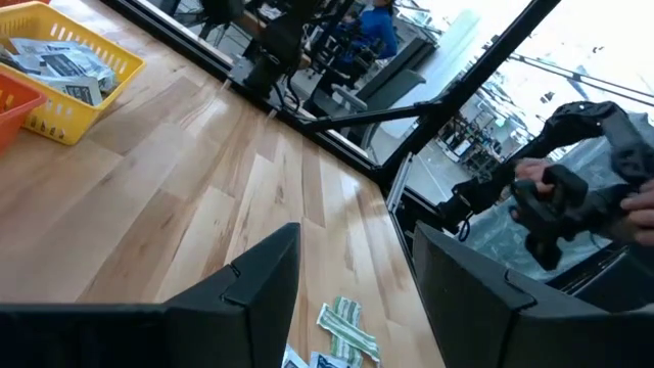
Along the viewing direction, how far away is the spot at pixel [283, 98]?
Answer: 0.720 meters
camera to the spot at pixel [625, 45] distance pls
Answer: 3.022 meters
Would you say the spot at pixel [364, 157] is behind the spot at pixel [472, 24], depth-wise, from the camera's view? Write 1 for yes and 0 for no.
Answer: 0
